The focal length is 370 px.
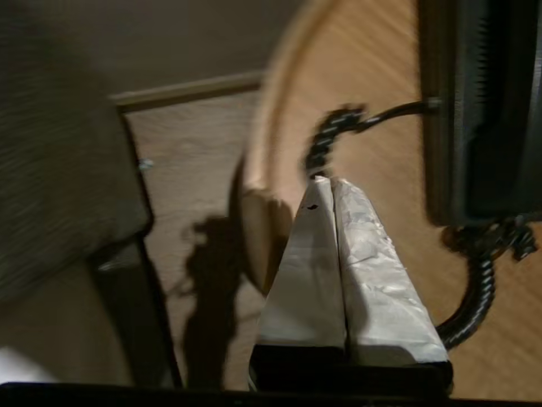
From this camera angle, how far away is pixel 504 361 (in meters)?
0.274

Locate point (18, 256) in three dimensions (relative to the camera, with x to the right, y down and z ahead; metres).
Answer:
(-0.158, 0.034, 0.245)

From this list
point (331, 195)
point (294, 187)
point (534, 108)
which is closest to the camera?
point (331, 195)

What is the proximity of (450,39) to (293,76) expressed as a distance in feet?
0.335

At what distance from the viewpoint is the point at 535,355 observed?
0.278 metres

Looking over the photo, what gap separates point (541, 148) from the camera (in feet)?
0.632

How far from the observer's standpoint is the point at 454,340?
0.813 ft

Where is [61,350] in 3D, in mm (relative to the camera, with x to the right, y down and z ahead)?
(-180, 127, 331)

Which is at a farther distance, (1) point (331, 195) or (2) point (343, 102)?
(2) point (343, 102)

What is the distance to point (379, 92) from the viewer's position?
256 mm

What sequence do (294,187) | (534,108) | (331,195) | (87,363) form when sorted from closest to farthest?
(331,195)
(534,108)
(294,187)
(87,363)

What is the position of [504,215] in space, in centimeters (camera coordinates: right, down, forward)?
(14.5, 0.7, 21.7)

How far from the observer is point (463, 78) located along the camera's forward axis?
21.5cm

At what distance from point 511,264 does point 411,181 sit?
0.354 feet

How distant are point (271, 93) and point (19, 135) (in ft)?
0.598

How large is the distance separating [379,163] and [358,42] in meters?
0.086

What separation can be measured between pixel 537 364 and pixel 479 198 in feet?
0.551

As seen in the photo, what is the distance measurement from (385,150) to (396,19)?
0.091m

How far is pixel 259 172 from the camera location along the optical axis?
242mm

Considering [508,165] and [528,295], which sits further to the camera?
[528,295]

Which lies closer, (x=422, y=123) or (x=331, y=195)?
(x=331, y=195)

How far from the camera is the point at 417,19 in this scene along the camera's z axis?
0.248 meters

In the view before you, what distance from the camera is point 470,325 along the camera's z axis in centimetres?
24.7
